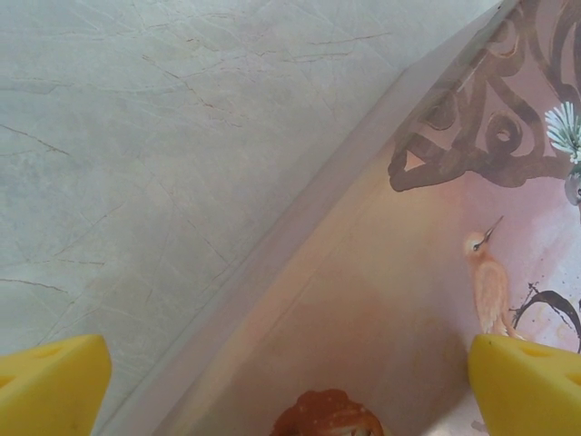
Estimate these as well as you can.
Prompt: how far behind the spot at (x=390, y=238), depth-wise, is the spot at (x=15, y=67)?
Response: About 52mm.

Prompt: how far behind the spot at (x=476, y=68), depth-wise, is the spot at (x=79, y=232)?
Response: About 49mm.

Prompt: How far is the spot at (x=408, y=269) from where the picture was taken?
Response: 88mm, roughly.

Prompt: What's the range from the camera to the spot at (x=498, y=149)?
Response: 96mm or so.

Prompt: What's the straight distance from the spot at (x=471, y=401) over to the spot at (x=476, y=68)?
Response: 88mm

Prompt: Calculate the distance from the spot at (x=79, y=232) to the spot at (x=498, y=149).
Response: Looks like 151mm.

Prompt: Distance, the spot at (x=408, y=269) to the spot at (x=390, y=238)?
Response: Roughly 9mm.

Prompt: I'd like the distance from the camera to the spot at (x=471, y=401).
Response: 92mm, roughly.

